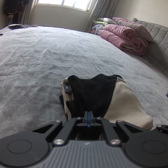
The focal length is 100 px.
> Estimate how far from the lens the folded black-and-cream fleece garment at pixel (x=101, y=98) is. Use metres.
Roughly 0.197 m from the viewpoint.
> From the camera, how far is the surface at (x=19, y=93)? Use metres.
0.185 m, roughly.
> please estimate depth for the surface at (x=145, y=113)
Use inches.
It's 7.7 in away.
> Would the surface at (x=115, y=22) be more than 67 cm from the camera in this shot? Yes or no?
Yes
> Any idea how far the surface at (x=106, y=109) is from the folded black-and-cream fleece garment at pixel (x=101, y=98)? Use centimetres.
Just about 2.7 cm.
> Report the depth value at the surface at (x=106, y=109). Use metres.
Somewhere near 0.181 m.
